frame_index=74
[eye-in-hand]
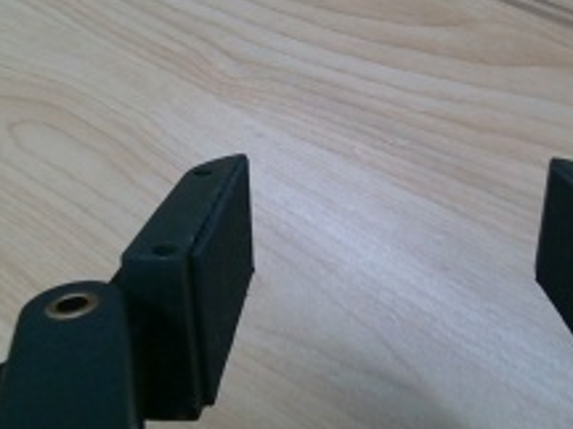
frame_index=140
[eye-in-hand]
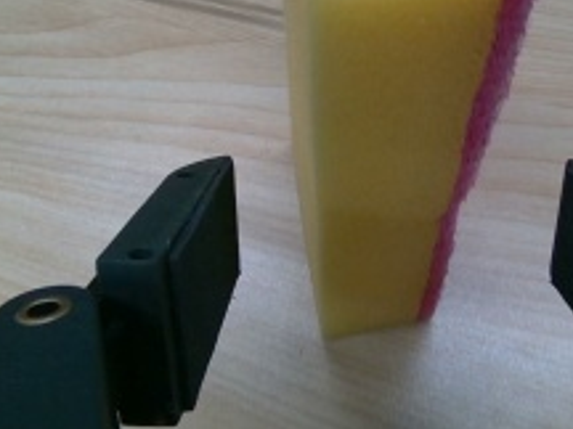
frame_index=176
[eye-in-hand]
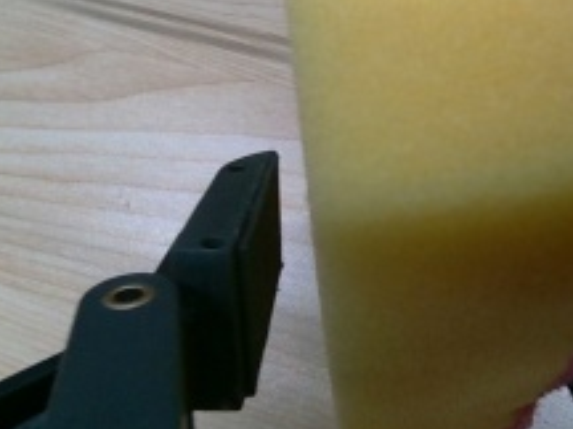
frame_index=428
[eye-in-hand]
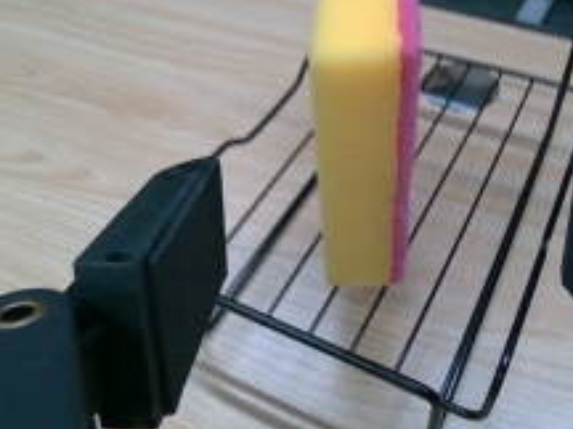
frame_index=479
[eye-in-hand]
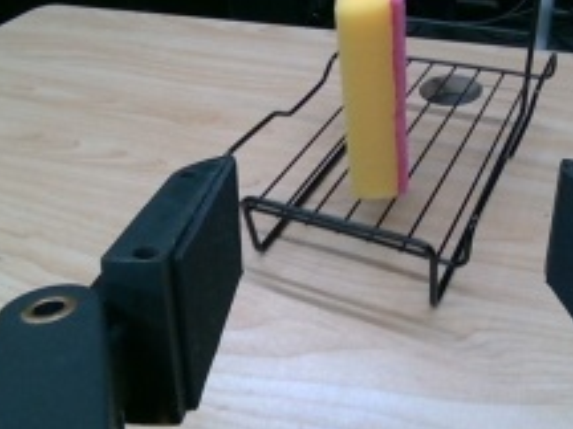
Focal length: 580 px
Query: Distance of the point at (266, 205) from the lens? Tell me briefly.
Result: 30.2 cm.
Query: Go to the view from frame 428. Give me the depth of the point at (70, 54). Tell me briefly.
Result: About 42.2 cm from the camera.
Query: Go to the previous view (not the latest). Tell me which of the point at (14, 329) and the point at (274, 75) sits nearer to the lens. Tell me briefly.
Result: The point at (14, 329), it seems.
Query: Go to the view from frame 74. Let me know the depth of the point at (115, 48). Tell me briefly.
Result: About 21.3 cm.
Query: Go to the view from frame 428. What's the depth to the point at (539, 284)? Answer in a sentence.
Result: It's 25.4 cm away.
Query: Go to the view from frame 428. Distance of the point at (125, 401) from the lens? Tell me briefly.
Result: Somewhere near 7.8 cm.
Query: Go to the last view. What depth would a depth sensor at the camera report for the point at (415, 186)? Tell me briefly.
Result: Looks like 36.2 cm.
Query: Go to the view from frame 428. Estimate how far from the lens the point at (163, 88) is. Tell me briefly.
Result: 38.4 cm, roughly.
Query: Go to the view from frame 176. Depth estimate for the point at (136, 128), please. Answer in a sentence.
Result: I'd estimate 18.0 cm.
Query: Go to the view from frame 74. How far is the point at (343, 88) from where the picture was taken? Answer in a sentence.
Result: Its depth is about 19.2 cm.
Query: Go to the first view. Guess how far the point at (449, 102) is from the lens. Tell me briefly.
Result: Roughly 18.5 cm from the viewpoint.
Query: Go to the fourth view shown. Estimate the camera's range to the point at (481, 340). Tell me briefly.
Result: 24.1 cm.
